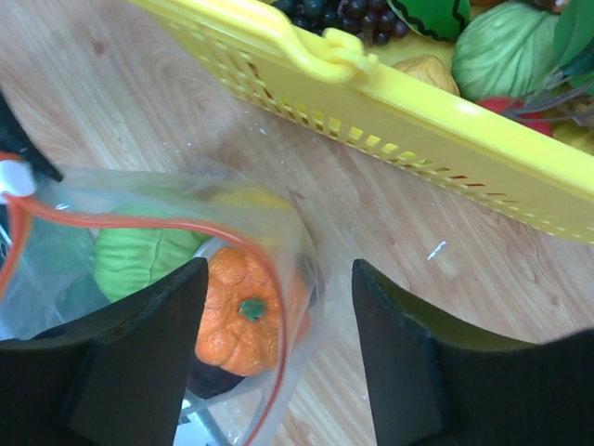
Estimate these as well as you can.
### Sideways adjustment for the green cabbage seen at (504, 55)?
17.9 cm to the right

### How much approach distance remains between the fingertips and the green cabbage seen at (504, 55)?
~21.2 cm

